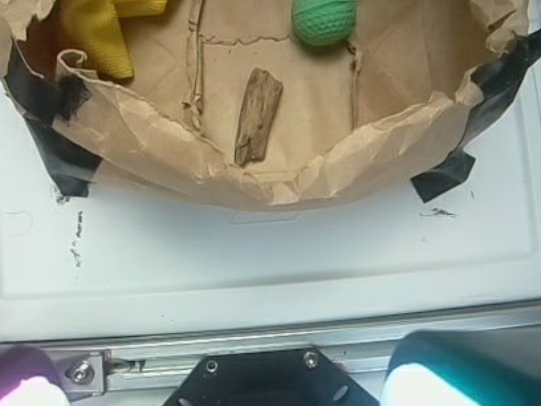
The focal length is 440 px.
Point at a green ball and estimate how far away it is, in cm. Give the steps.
Location: (324, 13)
Edge pixels: (292, 12), (356, 12)
Size in the image = 356 - 292 = 64 px
Physical size ≈ 3.8 cm
Depth = focal length · physical size / size in the image = 440 · 3.8 / 64 = 26.1 cm
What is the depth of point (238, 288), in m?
0.278
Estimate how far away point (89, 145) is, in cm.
17.3
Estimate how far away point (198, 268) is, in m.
0.280
